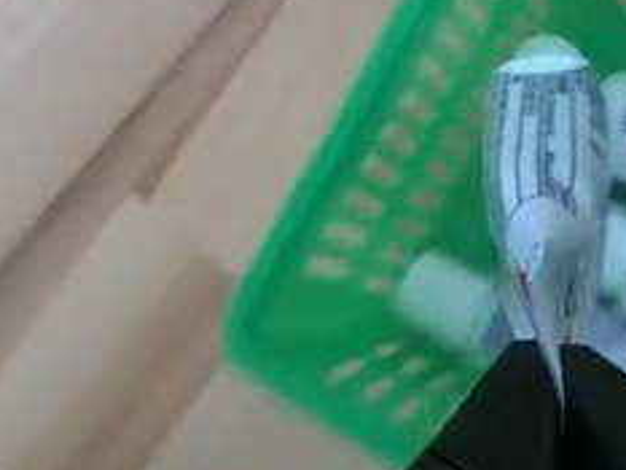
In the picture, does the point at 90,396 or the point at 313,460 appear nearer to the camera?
the point at 313,460

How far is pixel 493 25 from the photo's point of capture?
173 millimetres

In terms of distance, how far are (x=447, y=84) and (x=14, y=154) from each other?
0.417ft

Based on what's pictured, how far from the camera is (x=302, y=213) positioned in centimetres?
15.5

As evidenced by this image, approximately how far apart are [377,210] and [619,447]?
104 mm

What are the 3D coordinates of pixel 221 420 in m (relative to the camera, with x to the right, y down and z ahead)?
(-0.021, 0.045, 0.220)

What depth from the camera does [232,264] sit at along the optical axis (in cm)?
22.2

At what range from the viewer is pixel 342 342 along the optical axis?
0.170m

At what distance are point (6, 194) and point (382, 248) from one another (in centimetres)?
11.5

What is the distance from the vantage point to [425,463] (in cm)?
7.3

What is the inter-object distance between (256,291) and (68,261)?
0.098 meters

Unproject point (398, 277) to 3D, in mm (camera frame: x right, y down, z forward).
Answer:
(19, 9, 186)

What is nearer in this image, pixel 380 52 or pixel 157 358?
pixel 380 52

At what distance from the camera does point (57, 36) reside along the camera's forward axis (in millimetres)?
244

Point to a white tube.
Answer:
(544, 189)

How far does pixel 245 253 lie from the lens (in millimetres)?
221

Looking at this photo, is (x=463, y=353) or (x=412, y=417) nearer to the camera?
(x=412, y=417)

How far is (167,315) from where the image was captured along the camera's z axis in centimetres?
22.7
